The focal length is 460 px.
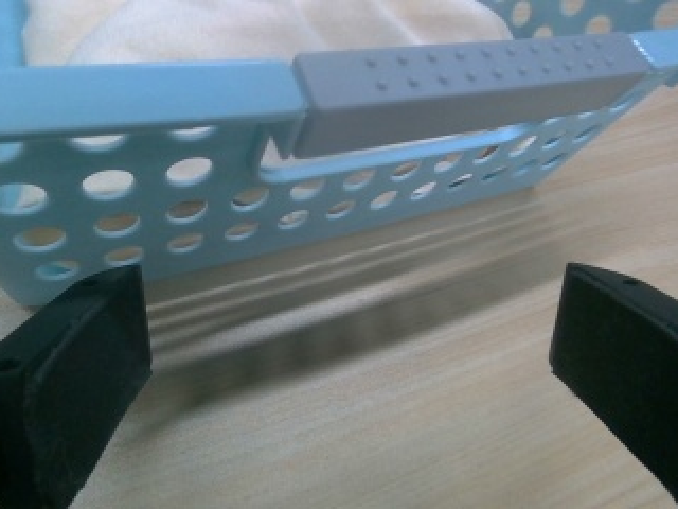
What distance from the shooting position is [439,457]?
0.134 m

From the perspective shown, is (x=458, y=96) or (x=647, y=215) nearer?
(x=458, y=96)

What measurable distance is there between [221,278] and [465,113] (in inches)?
3.43

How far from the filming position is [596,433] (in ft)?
0.502

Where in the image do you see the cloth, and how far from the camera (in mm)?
(202,26), 134 mm

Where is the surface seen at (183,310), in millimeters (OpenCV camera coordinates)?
(-46, 16, 131)

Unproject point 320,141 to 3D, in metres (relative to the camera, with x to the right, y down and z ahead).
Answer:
(-0.003, -0.018, 0.074)

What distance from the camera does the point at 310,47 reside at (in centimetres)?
14.7

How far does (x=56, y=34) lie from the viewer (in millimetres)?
144

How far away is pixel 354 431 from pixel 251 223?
0.065 m

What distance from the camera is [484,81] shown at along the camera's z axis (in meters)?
0.081

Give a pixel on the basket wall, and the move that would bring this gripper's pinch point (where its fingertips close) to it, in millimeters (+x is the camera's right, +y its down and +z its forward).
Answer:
(119, 191), offset (-43, -20, -27)

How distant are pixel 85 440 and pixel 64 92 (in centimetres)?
5.1

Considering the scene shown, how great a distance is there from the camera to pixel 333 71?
0.070 metres

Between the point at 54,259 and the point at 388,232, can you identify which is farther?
the point at 388,232

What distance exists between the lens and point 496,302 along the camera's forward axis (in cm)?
16.6

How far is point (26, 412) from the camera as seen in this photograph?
0.176 ft

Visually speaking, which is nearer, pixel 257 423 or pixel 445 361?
pixel 257 423

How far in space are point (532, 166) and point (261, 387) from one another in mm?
122
